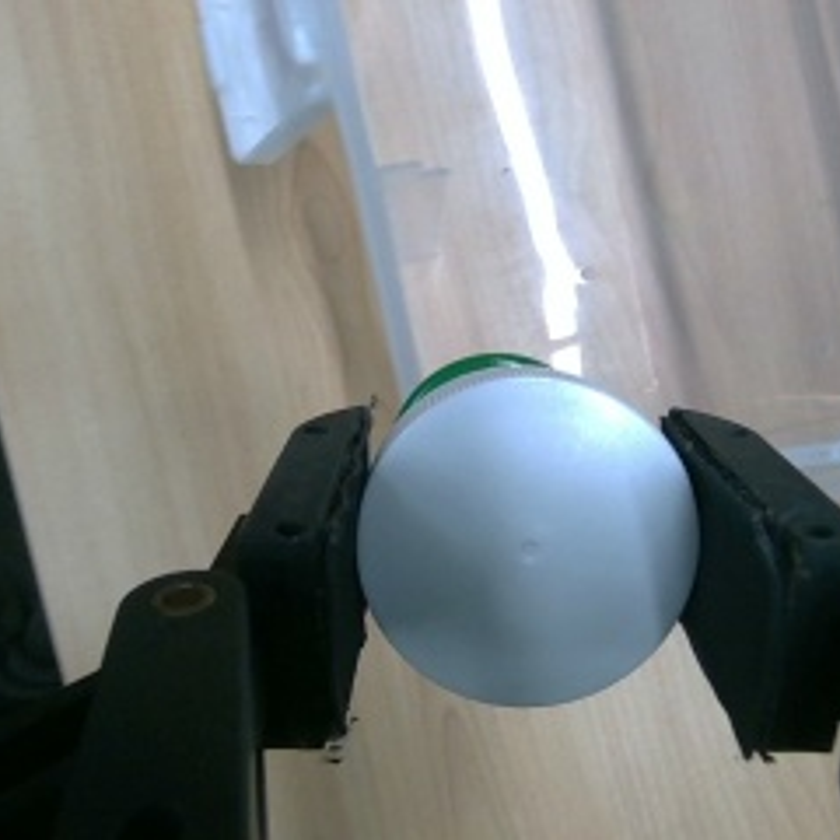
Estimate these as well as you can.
### Not the length, the width: how wide is the white-capped bottle (mm)?
39 millimeters.

### Work out how far the white-capped bottle is from the camera's viewpoint. I need it in mm.
86 millimeters.

